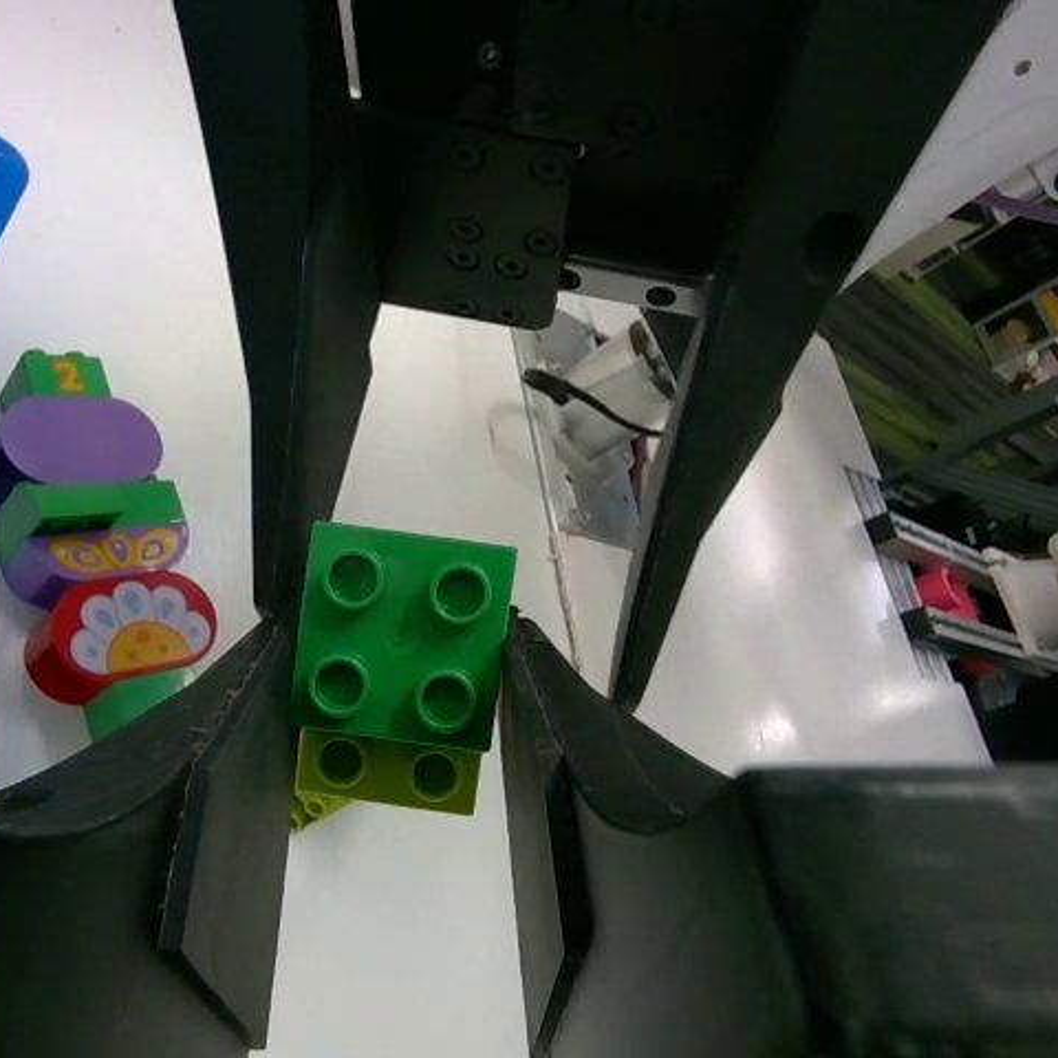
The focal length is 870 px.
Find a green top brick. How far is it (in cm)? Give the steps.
Pixel: (40, 373)
Opposite edges: (7, 381), (101, 367)
Size in the image = √((101 − 7)² + (381 − 367)²) = 95 px
Real size ≈ 3.5 cm
Distance = focal length × real size / size in the image = 870 × 3.5 / 95 = 32.1 cm
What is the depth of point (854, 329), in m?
4.04
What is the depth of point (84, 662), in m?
0.30
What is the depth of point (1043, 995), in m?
0.03
